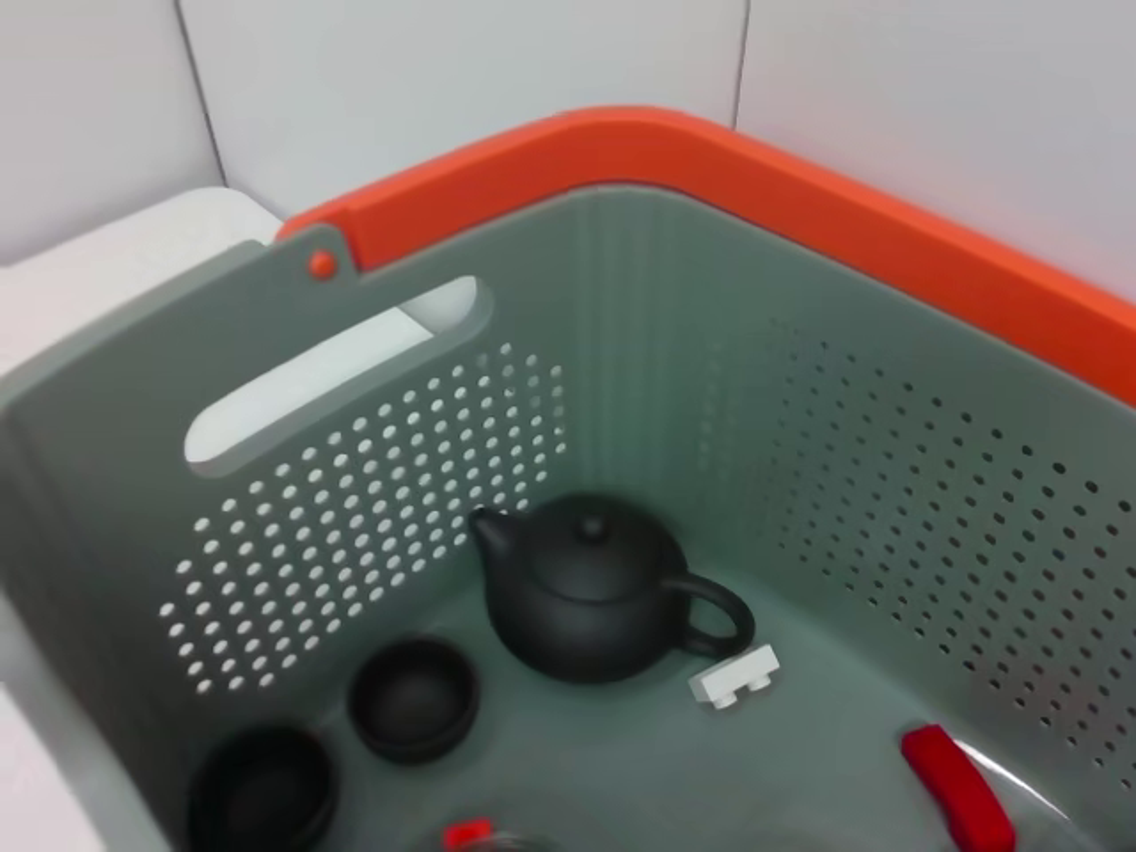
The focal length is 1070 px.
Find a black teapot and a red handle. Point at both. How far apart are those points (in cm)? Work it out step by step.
Black teapot: at (590, 584), depth ≈ 40.4 cm
Red handle: at (980, 826), depth ≈ 37.4 cm
Gap in the image plane ≈ 15.6 cm
Depth gap = 40.4 − 37.4 = 3.0 cm
Straight-line distance = √(gap in the image plane² + depth gap²) = √(15.6² + 3.0²) = 15.9 cm
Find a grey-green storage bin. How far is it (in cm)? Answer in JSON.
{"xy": [870, 412], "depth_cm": 36.5}
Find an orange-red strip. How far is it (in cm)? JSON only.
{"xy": [955, 270], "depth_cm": 31.8}
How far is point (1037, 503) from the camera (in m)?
0.34
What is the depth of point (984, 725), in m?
0.40
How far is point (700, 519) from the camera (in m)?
0.46
